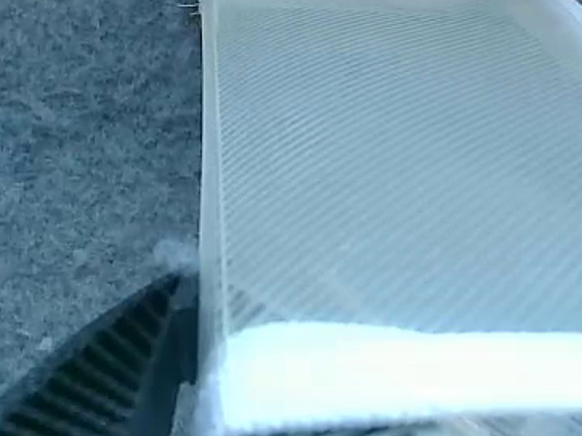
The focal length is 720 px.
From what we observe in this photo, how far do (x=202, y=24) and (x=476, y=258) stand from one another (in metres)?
0.130

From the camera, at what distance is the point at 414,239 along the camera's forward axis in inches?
7.89

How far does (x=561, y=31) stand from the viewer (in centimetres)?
26.9

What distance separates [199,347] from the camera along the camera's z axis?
0.404ft

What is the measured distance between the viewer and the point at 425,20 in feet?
0.876

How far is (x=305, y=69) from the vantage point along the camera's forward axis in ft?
0.798

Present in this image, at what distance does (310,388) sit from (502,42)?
202 mm

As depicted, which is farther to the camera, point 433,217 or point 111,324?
point 433,217

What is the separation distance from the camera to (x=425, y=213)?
0.683 ft

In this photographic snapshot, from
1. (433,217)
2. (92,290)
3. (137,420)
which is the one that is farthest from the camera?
(92,290)

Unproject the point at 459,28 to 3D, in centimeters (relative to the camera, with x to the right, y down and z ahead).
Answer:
(6.1, -6.9, 26.6)

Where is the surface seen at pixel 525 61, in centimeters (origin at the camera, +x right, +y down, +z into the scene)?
(8.2, -5.5, 26.2)

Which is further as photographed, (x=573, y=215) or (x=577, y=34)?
(x=577, y=34)

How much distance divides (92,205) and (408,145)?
0.114m

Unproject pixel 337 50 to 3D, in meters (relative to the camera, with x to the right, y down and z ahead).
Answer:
(0.016, -0.059, 0.252)

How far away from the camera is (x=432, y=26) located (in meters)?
0.265

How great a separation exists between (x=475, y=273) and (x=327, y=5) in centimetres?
12.2

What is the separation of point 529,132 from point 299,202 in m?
0.088

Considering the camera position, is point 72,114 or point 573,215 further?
point 72,114

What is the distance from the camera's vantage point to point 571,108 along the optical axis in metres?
0.253

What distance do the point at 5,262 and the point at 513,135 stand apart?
0.586 feet

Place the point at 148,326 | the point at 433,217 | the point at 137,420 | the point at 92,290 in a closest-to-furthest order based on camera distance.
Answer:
the point at 137,420, the point at 148,326, the point at 433,217, the point at 92,290

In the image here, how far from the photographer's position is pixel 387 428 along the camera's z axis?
9.3 cm
